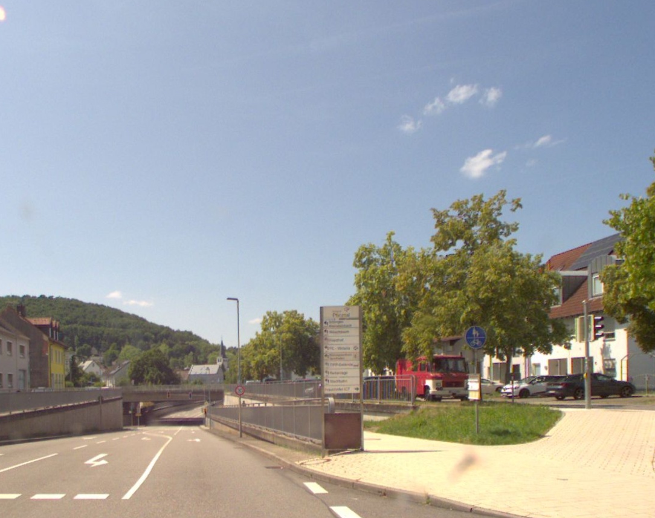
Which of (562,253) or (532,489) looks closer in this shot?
(532,489)

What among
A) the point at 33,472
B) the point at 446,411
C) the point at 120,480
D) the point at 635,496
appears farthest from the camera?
the point at 446,411

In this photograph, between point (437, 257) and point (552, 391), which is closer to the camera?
point (437, 257)

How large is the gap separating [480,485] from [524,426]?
26.2 ft

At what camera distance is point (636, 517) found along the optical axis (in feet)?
24.1

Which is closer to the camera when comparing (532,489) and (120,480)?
(532,489)

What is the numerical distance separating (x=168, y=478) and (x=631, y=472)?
8.15m

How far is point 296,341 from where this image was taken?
47.9m

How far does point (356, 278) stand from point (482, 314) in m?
11.5

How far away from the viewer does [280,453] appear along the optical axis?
1707 centimetres

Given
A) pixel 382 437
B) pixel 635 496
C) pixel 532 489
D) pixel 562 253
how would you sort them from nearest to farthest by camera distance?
pixel 635 496, pixel 532 489, pixel 382 437, pixel 562 253

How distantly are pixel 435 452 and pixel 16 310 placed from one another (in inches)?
2646

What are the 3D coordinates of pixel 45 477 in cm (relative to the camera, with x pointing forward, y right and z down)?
(1096, -597, 445)

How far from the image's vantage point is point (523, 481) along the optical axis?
381 inches

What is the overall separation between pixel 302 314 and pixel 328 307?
35103 millimetres

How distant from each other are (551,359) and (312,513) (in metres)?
44.3

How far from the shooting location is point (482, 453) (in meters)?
13.3

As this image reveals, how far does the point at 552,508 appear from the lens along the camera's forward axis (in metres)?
7.94

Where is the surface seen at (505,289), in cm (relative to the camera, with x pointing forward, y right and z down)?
(2499, 653, 140)

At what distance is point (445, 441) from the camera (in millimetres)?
16784

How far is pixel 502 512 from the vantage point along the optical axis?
25.5ft

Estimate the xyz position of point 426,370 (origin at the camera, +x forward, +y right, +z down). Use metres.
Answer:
(29.63, 4.56, 5.40)

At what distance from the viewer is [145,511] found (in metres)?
7.44
